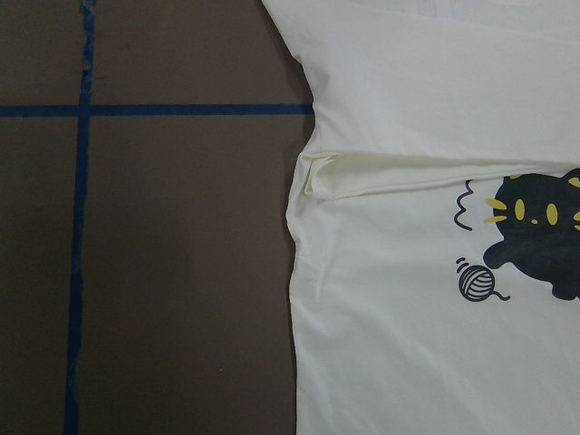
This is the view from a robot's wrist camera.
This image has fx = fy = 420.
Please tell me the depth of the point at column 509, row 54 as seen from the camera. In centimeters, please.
40.8 cm
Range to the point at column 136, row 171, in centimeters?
35.3 cm
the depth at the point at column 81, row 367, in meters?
0.321 m
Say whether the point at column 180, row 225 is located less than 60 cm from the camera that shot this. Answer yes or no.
yes
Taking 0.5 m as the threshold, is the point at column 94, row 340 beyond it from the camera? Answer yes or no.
no
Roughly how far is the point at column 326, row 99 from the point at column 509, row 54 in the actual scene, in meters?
0.190 m
